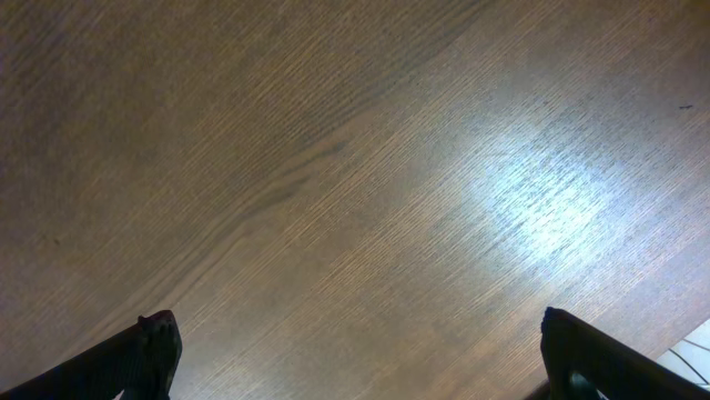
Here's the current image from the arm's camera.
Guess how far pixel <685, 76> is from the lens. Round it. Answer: 29 centimeters.
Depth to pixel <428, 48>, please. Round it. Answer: 26 centimeters.
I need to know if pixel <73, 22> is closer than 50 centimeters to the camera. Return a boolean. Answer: True
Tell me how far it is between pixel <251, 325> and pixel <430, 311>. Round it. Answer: 16 centimeters.
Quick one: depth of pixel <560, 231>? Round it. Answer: 31 centimeters.
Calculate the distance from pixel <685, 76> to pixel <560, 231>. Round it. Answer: 16 centimeters.
